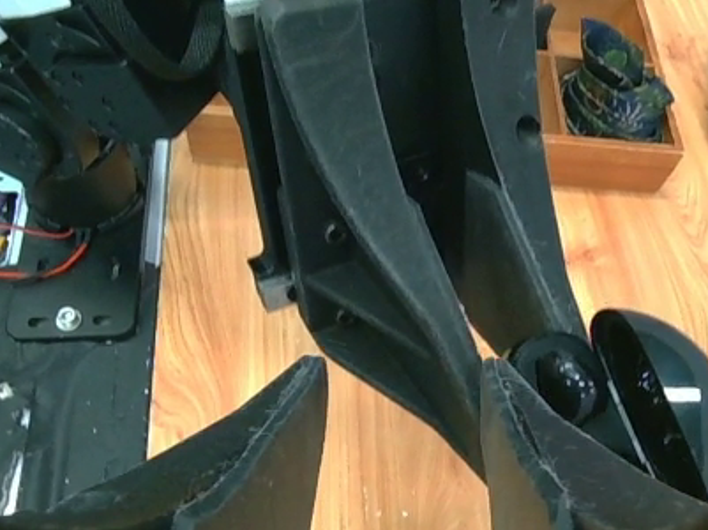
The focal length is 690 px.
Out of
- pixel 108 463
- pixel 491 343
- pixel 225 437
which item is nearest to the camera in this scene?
pixel 225 437

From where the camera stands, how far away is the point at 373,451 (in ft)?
1.296

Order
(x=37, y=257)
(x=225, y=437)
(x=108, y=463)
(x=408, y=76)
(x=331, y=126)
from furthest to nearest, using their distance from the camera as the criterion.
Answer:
1. (x=37, y=257)
2. (x=108, y=463)
3. (x=408, y=76)
4. (x=331, y=126)
5. (x=225, y=437)

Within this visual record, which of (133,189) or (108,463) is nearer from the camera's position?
(108,463)

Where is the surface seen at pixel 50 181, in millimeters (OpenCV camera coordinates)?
(-162, -45, 390)

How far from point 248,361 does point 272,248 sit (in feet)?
0.745

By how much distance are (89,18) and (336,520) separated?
0.269m

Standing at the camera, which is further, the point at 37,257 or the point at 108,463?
the point at 37,257

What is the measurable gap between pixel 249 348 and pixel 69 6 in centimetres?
22.3

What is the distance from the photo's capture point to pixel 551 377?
14.1 cm

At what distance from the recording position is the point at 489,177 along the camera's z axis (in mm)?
172

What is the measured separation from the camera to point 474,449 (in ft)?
0.528

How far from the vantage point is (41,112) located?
1.092 feet

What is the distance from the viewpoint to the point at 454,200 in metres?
0.192

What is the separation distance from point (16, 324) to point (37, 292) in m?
0.022

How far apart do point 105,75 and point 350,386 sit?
222 mm

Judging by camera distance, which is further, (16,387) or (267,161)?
(16,387)

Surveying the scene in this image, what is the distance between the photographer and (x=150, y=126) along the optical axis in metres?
0.287

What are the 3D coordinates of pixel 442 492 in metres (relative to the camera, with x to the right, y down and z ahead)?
(0.050, 0.129, 0.384)

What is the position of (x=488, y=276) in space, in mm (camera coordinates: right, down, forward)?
(37, 3, 186)

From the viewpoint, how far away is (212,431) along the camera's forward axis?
10.3 cm

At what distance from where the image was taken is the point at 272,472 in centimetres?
10.1

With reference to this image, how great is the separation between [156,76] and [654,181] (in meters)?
0.374
